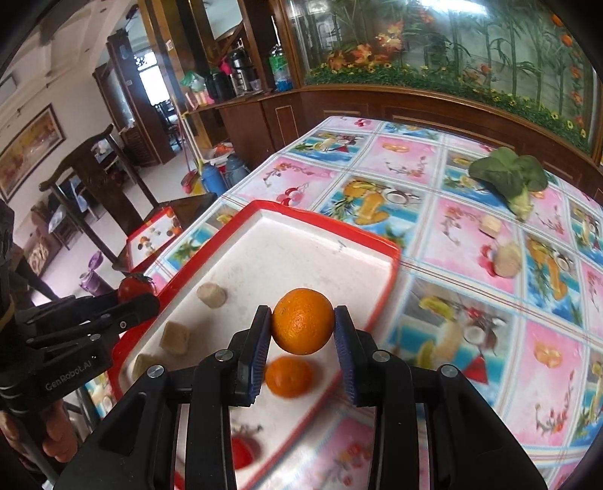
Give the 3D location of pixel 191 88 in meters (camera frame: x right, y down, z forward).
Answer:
(-0.849, -1.279, 1.336)

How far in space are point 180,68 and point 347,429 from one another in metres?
2.212

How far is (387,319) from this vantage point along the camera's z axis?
19.1 centimetres

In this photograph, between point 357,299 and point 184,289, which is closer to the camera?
point 357,299

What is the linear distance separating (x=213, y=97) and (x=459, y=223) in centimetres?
165.1

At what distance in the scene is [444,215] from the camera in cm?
25.4

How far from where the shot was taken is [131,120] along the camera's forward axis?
252.3 centimetres

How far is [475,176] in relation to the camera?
27.6 cm

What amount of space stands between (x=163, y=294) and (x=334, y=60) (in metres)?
1.332

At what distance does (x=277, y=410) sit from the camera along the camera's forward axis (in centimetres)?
15.3

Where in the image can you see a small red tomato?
(241, 454)

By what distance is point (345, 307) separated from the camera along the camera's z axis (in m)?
0.112

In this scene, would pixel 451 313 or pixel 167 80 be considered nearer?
pixel 451 313

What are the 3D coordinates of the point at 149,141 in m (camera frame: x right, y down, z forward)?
(-2.246, -1.645, 2.658)

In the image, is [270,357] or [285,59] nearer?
[270,357]

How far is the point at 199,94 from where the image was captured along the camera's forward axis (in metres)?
1.345

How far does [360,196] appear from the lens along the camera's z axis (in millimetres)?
305

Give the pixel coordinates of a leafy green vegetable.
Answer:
(509, 177)

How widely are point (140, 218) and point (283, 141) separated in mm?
968

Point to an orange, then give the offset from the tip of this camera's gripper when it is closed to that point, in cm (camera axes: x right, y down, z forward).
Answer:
(302,326), offset (0.0, -0.2, -2.7)
